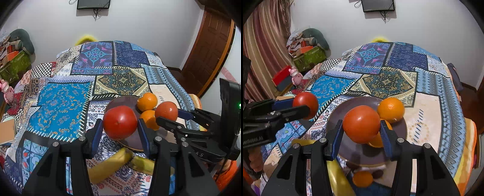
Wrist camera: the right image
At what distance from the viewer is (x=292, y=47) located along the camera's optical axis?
109.7cm

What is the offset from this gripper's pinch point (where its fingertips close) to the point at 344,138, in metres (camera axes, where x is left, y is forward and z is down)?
(0.039, 0.068, 0.052)

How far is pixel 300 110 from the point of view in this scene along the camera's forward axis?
106 mm

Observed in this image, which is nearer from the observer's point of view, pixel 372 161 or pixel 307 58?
pixel 372 161

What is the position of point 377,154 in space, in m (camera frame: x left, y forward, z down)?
(-0.035, 0.167, 0.113)

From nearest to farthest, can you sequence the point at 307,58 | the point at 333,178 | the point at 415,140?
the point at 333,178, the point at 415,140, the point at 307,58

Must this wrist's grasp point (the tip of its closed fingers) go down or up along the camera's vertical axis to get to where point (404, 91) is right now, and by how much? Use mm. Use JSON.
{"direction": "up", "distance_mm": 66}

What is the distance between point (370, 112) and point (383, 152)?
0.125 meters

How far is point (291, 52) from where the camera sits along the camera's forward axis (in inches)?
44.34

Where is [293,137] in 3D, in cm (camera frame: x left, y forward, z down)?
(20.1, 21.0, 10.9)

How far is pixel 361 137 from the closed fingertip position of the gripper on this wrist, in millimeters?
36

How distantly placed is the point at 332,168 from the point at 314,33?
1664 millimetres

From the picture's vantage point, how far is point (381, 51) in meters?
0.440

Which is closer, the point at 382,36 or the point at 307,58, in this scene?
the point at 382,36

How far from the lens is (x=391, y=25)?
0.864 meters

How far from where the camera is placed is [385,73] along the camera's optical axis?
1.225ft

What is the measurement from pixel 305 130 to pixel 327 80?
0.307 meters

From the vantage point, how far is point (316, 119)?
0.257 metres

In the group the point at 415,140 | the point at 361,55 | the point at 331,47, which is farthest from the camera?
the point at 331,47

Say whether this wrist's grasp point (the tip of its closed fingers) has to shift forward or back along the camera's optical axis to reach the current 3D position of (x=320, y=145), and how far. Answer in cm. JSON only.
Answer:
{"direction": "back", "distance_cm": 6.1}

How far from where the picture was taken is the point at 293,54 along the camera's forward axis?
3.713 feet

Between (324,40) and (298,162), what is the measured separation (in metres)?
1.635

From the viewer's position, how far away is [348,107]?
0.260 meters

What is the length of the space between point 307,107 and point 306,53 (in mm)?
1418

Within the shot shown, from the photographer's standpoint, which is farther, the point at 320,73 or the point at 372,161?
the point at 320,73

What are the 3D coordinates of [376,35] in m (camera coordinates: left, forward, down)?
(-0.218, 1.041, -0.873)

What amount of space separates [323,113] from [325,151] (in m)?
0.219
